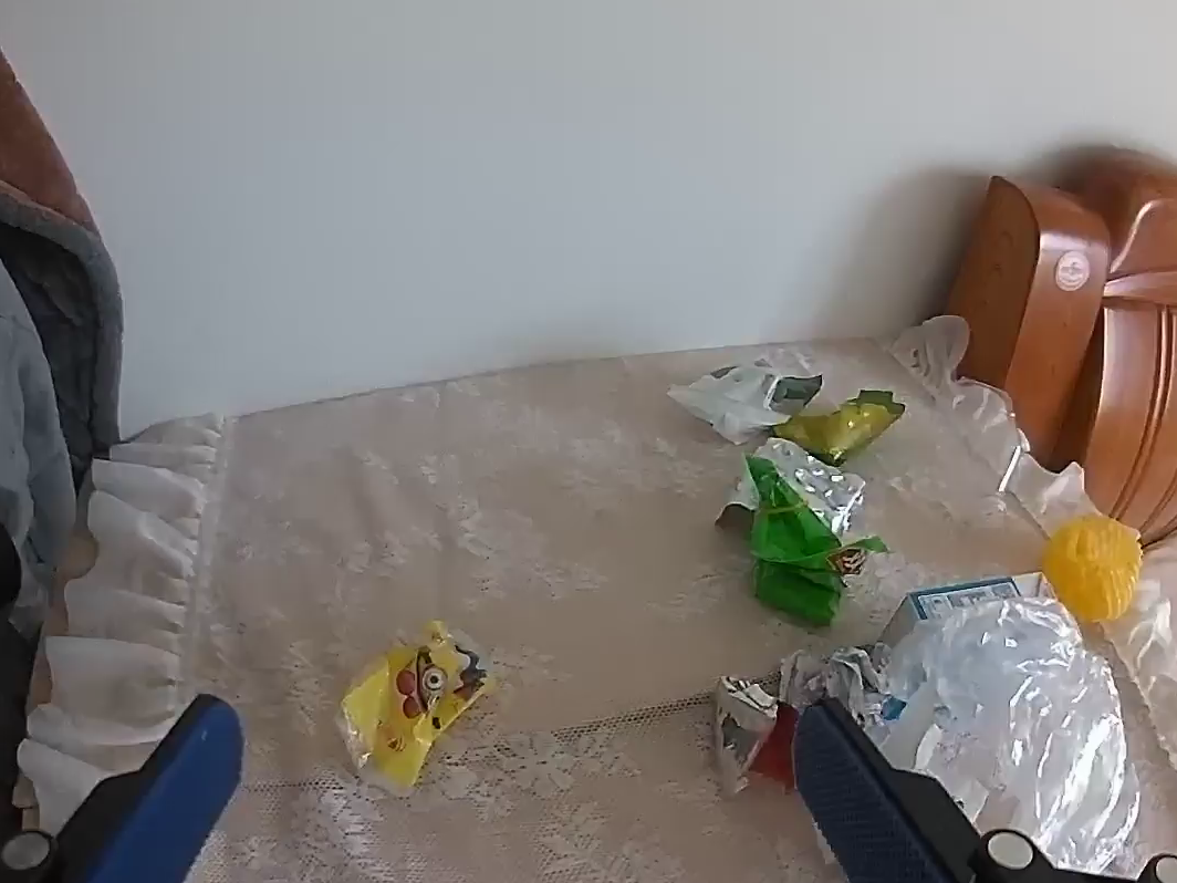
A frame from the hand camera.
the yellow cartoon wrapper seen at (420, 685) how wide 4.4 cm
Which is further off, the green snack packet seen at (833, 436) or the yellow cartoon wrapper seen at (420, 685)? The green snack packet
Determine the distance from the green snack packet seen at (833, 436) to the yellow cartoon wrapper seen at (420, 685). 31.8 cm
